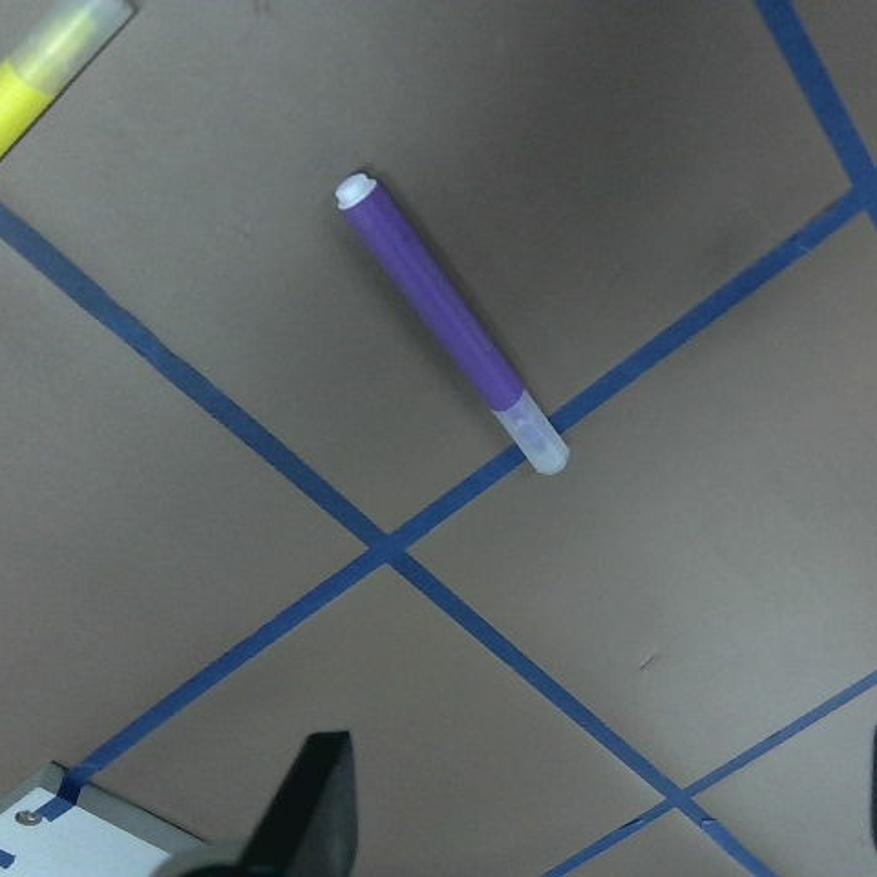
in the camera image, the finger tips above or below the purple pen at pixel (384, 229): below
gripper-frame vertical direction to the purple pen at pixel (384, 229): up
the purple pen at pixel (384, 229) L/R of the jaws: left
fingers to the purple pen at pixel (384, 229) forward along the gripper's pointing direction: 136 millimeters
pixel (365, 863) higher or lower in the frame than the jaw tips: lower
